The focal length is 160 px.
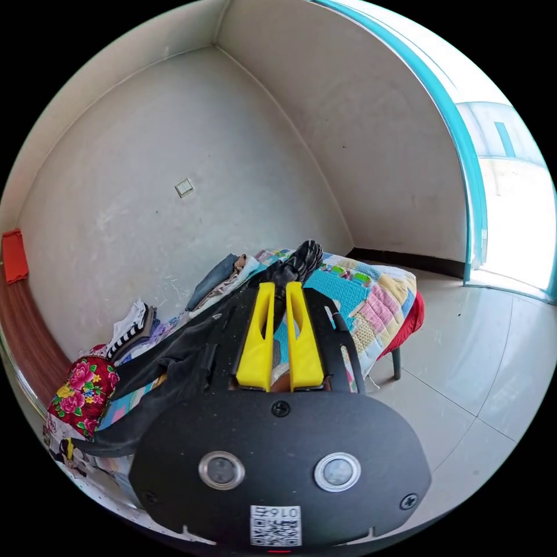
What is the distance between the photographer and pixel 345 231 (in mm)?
2193

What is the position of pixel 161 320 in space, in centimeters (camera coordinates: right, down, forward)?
(-124.5, 40.5, 145.3)

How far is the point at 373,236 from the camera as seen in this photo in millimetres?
1907

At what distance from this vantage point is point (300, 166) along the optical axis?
1.705m

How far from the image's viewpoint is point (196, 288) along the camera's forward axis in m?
1.347

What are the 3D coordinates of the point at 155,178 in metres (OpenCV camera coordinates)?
(-1.203, -1.026, 1.141)

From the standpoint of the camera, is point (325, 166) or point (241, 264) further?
point (325, 166)

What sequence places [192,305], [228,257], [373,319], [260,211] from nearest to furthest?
[373,319]
[192,305]
[228,257]
[260,211]

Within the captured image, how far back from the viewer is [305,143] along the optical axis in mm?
1617

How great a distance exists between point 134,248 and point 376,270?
1.904 meters

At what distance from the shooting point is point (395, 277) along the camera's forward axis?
0.430 meters

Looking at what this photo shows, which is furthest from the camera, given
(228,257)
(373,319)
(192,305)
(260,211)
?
(260,211)

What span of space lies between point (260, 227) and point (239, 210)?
0.288 meters

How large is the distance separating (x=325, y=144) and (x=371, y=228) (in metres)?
1.181

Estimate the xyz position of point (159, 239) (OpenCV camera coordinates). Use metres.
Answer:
(-1.152, -0.420, 1.310)

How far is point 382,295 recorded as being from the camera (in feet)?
1.298

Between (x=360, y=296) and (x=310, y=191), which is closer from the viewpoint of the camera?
(x=360, y=296)

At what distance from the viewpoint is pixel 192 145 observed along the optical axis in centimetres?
119.1

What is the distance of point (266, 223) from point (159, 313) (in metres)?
1.513

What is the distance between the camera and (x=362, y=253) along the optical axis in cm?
228.7

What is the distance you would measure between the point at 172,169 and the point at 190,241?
781mm

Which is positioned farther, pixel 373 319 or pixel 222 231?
pixel 222 231

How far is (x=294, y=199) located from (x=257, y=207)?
47.4 cm
